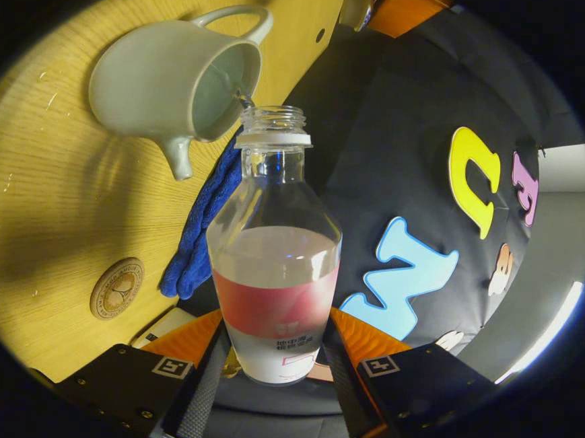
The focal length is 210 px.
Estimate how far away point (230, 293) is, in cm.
7.8
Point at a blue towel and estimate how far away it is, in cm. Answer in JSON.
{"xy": [188, 270], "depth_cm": 31.3}
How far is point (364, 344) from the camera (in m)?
0.078
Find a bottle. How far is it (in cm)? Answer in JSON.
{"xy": [274, 233], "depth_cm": 7.2}
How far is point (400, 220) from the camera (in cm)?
43.0
